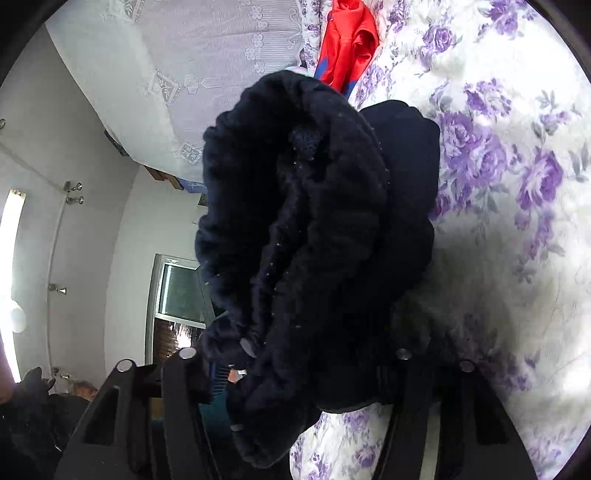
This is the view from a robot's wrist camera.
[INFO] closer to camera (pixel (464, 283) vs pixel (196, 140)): pixel (464, 283)
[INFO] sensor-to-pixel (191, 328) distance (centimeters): 195
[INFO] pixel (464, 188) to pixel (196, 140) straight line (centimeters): 114
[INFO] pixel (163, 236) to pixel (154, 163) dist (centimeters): 85
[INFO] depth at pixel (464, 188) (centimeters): 6
